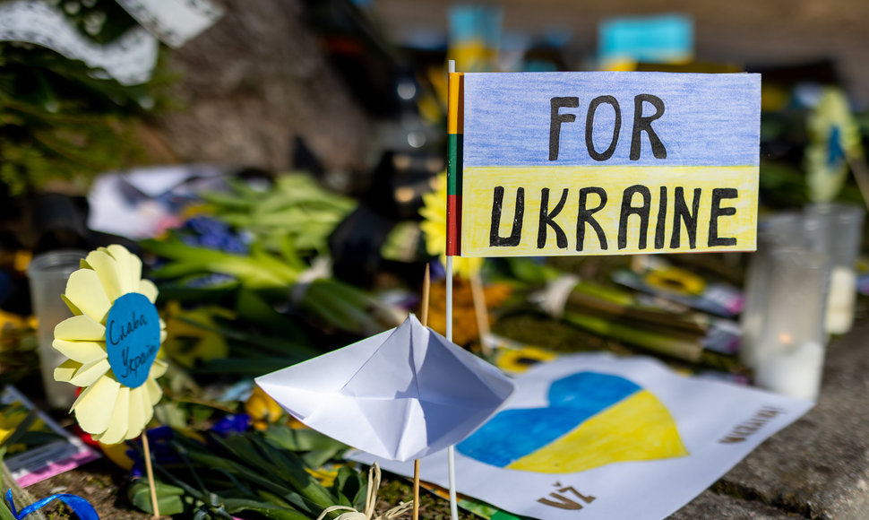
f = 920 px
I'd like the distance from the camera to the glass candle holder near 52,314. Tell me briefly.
Roughly 0.693 m from the viewpoint.
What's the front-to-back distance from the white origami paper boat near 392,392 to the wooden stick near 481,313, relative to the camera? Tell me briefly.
Close to 0.325 m.
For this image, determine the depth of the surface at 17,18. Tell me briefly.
I'd estimate 0.740 m.
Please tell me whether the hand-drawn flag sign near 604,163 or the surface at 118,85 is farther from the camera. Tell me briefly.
The surface at 118,85.
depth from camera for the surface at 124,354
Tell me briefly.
Its depth is about 0.539 m.
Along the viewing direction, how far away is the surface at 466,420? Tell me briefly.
Estimated at 0.495 m.
